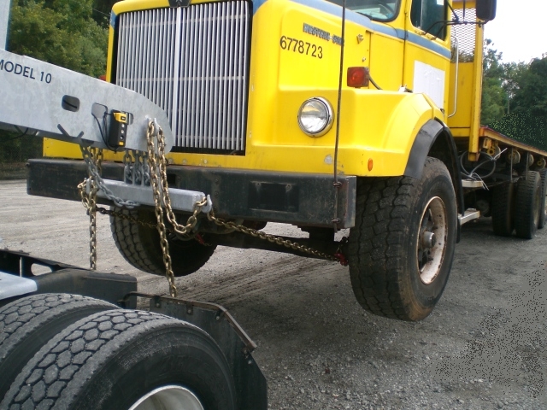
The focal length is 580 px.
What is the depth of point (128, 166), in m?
3.189
